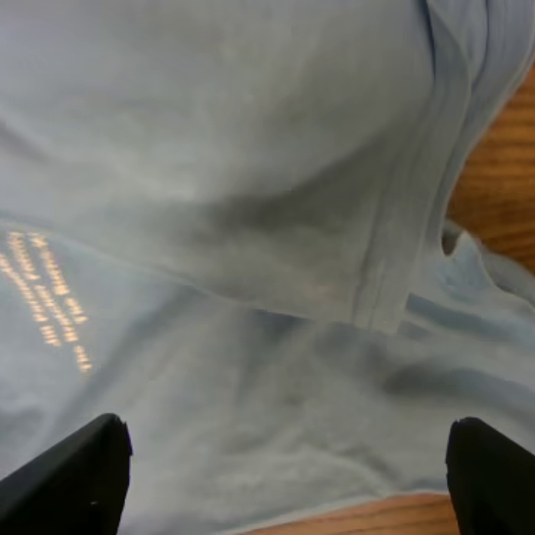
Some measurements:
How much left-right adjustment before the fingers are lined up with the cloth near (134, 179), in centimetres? 5.9 centimetres to the left, roughly.
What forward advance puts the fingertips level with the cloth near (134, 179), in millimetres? It's 108 millimetres.
